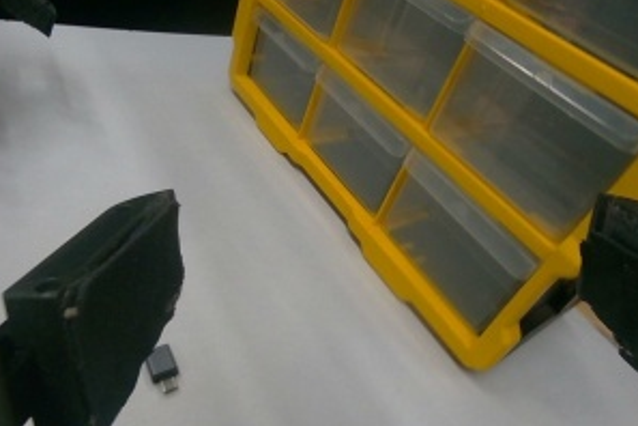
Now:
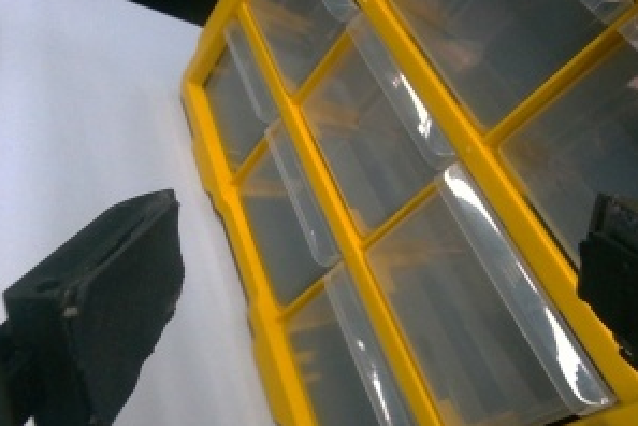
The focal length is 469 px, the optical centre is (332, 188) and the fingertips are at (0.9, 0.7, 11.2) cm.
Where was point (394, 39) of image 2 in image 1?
out of view
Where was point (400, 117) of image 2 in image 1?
[422, 9]
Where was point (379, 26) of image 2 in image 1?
out of view
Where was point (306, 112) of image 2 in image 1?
[343, 50]
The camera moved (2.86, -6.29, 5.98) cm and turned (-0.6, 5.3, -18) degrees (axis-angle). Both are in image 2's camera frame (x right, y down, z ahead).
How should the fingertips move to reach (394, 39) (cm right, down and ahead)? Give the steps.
In image 1: out of view, so can't triangulate
Estimated depth ≈ 26.9 cm
Right of the camera = (x - centre x) × depth / focal length = (394 - 332) × 26.9 / 469 = 3.6 cm
Down from the camera = (y - centre y) × depth / focal length = (39 - 188) × 26.9 / 469 = -8.5 cm
From the fingertips = (right, down, depth) - fingertips = (3.6, -8.5, 26.9) - (0.9, 0.7, 11.2) = (2.7, -9.2, 15.7) cm
Between the fingers? no
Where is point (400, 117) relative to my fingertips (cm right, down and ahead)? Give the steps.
In image 1: (422, 9)
Lens distortion: small
With the camera's turn undone = (422, 9) rotated by (0.6, -5.3, 18) degrees = (429, 36)
Parallax in y = 36 - 117 = -81 px
Pixels from centre = 36 - 188 = -152 px
Depth = (focal length × move down - pixels from centre × move ahead) / parallax = (469 × (-6.29) - (-152) × 5.98) / (-81) = (-2950.01 - (-908.96)) / (-81) = -2041.05 / (-81) = 25.2 cm
Right of the camera = (x - centre x) × depth / focal length = (400 - 332) × 25.2 / 469 = 3.7 cm
Down from the camera = (y - centre y) × depth / focal length = (117 - 188) × 25.2 / 469 = -3.8 cm
From the fingertips = (right, down, depth) - fingertips = (3.7, -3.8, 25.2) - (0.9, 0.7, 11.2) = (2.8, -4.5, 14.0) cm
Between the fingers? no
